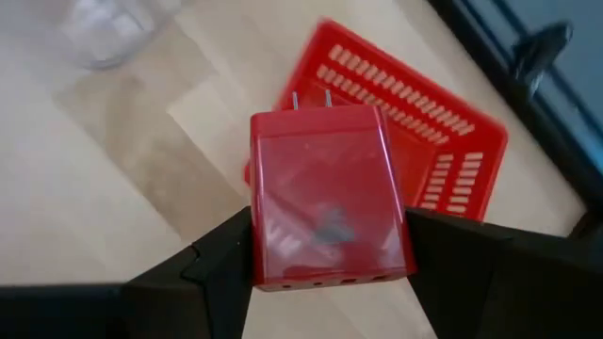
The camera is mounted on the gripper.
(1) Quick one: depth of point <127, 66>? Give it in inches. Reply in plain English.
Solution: The camera sees point <127, 66> at a depth of 8.2in.
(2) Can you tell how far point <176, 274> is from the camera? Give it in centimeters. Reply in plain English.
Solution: The distance from the camera to point <176, 274> is 5.9cm.
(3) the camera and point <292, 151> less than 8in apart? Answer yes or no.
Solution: yes
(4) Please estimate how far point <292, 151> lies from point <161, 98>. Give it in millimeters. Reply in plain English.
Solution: The distance from point <292, 151> to point <161, 98> is 157mm.
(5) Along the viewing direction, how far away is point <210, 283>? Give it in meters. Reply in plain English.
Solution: The camera sees point <210, 283> at a depth of 0.061m.
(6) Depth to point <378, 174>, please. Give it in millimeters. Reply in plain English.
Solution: Point <378, 174> has a depth from the camera of 90mm.
